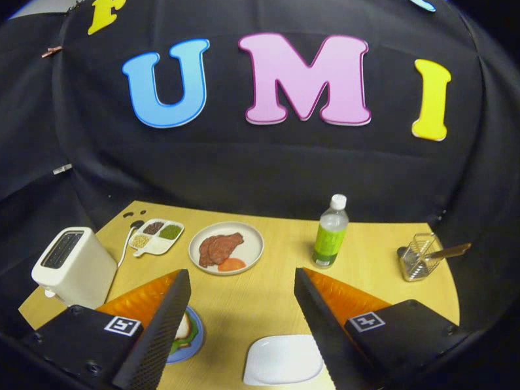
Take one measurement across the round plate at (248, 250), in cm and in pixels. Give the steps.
Actual span ≈ 19.9 cm
Edges: (189, 248), (263, 248)
Span in pixels = 263 - 189 = 74 px
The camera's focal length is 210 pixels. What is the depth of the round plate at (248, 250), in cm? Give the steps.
Depth = focal length × actual span / span in pixels = 210 × 19.9 / 74 = 56.5 cm
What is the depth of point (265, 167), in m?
0.656
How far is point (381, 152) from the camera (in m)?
0.540
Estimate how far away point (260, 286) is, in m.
0.433
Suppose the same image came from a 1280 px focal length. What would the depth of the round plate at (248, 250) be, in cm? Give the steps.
Depth = focal length × actual span / span in pixels = 1280 × 19.9 / 74 = 344.2 cm
